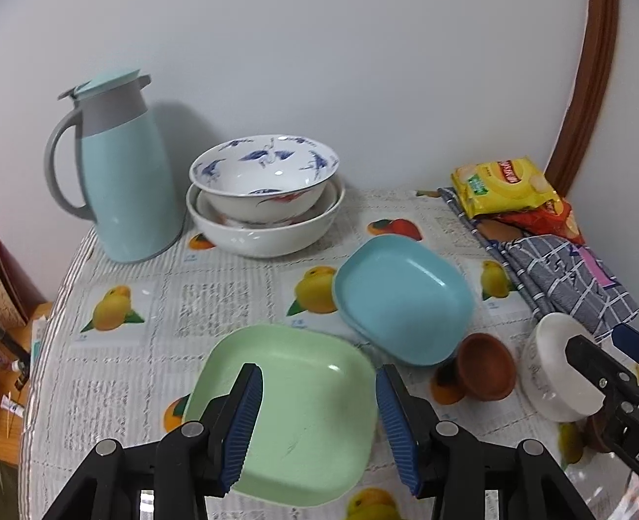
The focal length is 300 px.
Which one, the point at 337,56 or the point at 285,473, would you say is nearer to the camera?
the point at 285,473

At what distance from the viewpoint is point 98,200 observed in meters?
0.277

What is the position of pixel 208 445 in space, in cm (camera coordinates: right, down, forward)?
(-3.0, 4.9, 6.7)

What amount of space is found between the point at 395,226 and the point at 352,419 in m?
0.291

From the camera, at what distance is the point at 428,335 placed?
285mm

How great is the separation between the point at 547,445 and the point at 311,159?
0.449 meters

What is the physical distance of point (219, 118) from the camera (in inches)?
15.37

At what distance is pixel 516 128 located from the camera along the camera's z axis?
1.592 feet

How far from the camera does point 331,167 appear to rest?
35.2 cm

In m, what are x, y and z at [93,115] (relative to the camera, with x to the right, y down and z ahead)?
(-0.233, -0.160, 0.223)

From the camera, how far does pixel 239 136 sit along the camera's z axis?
1.368ft

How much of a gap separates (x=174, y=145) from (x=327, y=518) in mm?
489

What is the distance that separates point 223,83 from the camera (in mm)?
359

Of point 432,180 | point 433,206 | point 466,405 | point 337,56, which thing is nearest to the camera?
point 466,405

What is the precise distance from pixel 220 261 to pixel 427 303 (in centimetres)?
24.5

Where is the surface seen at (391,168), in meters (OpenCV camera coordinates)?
(0.125, -0.162, 0.506)

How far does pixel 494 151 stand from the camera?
20.28 inches

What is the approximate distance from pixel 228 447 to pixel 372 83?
0.477 meters

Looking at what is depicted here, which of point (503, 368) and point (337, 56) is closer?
point (503, 368)

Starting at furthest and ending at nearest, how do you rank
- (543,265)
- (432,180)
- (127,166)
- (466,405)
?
1. (432,180)
2. (543,265)
3. (127,166)
4. (466,405)

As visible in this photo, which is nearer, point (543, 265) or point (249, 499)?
point (249, 499)

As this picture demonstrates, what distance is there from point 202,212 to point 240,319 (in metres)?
0.137

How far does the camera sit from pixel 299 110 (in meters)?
0.413
